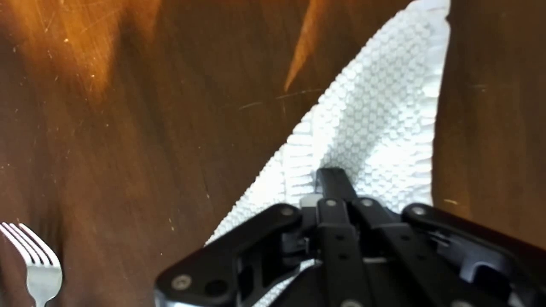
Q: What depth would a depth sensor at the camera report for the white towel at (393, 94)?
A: 154 millimetres.
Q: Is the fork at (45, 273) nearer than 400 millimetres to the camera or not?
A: Yes.
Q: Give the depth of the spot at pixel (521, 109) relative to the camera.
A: 155 millimetres.
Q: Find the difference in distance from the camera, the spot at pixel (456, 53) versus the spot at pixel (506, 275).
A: 60 millimetres.
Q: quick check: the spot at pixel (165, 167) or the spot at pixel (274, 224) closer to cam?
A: The spot at pixel (274, 224).
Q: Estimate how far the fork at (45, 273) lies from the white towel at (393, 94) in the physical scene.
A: 248 millimetres.
